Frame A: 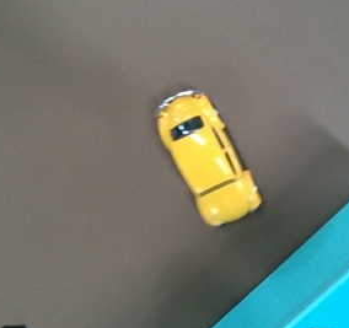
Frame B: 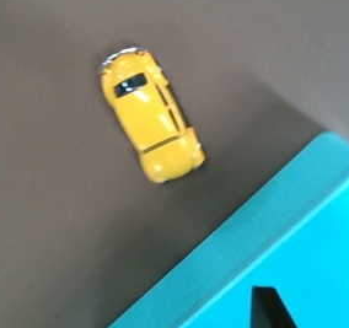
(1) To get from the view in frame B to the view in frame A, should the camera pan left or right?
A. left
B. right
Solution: A.
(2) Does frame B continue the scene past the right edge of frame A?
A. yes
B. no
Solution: A.
